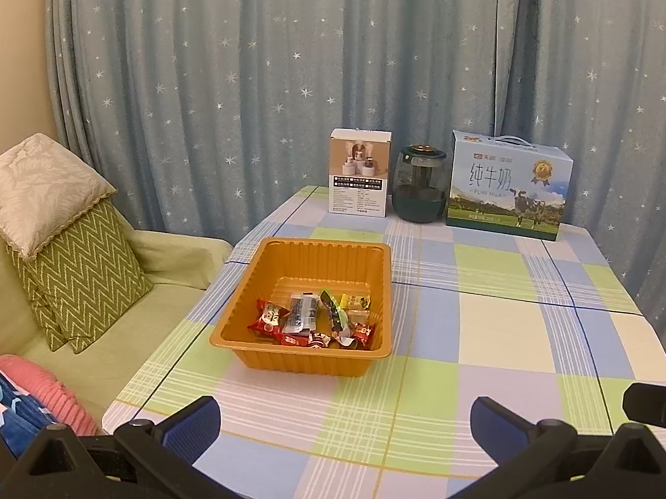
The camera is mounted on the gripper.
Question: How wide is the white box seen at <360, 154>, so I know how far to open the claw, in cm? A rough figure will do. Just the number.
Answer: 13

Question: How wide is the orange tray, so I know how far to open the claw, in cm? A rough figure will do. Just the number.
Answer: 21

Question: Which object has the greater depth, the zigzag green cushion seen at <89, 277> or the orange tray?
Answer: zigzag green cushion

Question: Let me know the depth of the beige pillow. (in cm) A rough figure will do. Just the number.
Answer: 78

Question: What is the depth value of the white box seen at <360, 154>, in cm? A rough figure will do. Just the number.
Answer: 78

